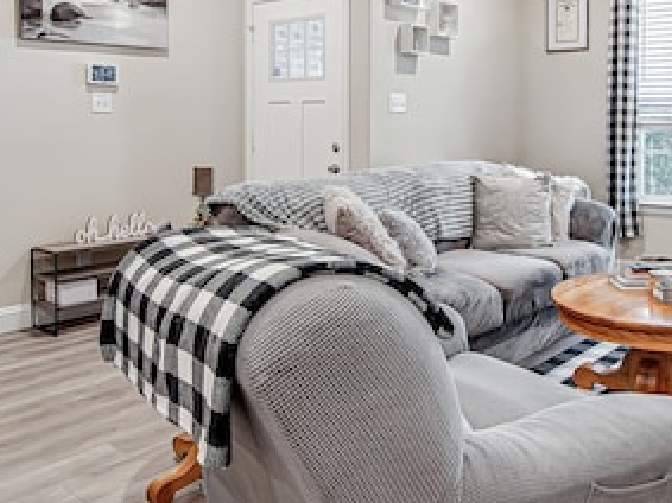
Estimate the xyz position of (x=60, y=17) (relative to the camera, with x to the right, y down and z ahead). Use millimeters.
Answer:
(-1564, -1364, 4188)

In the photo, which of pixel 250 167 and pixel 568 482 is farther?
pixel 250 167

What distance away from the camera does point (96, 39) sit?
171 inches

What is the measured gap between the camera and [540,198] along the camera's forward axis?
384 centimetres

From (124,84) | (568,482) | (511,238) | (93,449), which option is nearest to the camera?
(568,482)

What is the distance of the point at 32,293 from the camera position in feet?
14.3

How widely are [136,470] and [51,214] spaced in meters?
2.20

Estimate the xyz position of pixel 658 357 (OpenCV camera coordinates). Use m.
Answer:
(1.29, 0.42, 2.74)

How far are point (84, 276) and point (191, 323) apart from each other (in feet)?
10.8

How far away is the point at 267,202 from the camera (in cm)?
296

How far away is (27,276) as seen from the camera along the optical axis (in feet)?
14.2

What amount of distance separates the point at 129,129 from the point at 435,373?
389cm

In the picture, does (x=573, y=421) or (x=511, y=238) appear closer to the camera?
(x=573, y=421)

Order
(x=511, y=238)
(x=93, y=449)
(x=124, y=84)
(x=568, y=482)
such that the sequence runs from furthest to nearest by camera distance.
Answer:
(x=124, y=84)
(x=511, y=238)
(x=93, y=449)
(x=568, y=482)

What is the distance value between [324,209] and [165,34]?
2277mm

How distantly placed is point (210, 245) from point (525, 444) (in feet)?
2.29

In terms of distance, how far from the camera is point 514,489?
1.19 meters

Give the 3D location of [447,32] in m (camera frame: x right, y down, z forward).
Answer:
(0.77, -1.51, 4.64)

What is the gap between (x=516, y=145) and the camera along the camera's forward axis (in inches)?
222

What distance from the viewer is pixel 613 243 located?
13.6ft

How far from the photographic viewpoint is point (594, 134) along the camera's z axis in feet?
16.9

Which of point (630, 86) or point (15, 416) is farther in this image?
point (630, 86)

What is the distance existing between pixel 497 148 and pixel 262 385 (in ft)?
15.4
